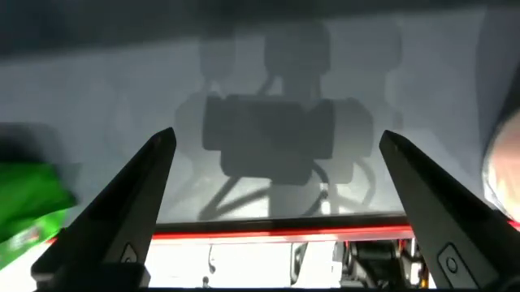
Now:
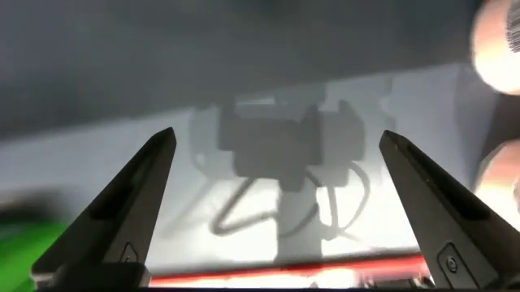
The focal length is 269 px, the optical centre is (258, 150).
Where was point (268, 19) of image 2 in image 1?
out of view
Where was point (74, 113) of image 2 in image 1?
[37, 38]
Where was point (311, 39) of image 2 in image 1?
out of view
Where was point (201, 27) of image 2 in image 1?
out of view
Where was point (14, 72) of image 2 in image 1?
out of view
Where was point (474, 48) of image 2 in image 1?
out of view
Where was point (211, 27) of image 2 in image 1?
out of view
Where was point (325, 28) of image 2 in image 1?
out of view
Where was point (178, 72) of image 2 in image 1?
out of view
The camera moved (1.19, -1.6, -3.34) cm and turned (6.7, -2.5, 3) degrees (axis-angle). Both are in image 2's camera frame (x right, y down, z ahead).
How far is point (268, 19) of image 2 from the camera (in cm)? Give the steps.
In image 1: out of view, so can't triangulate
Depth by eye ≈ 22.1 cm
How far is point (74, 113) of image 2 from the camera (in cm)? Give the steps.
In image 1: (37, 38)
Lens distortion: small
With the camera's turn undone = (37, 38) rotated by (-6.7, 2.5, -3) degrees = (59, 87)
Shift in y = 87 − 113 = -26 px
Pixels from centre = 87 − 150 = -63 px
Depth = (focal length × move down − pixels from centre × move ahead) ÷ shift = (269 × (-1.6) − (-63) × (-3.34)) ÷ (-26) = (-430.4 − 210.42) ÷ (-26) = -640.82 ÷ (-26) = 24.6 cm
